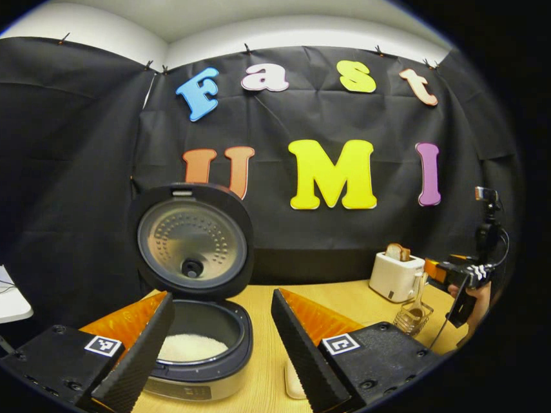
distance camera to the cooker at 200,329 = 32.4 centimetres
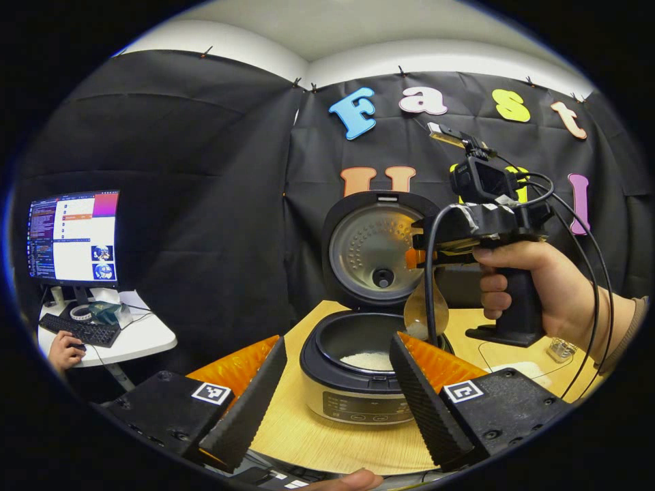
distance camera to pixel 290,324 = 99.4 centimetres
